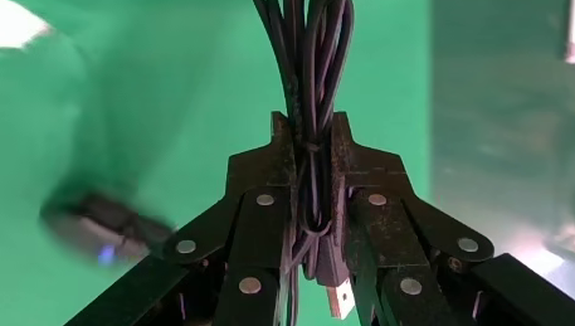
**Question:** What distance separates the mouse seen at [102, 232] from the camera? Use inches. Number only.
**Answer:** 12.8

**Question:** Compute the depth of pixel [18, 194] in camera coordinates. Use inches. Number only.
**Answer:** 12.3

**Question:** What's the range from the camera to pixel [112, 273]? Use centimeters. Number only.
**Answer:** 35.0

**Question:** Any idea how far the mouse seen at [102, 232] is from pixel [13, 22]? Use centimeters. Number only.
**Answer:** 12.9

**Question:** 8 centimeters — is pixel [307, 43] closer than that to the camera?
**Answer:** Nope.

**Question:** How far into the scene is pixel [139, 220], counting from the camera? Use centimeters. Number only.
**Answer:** 33.8

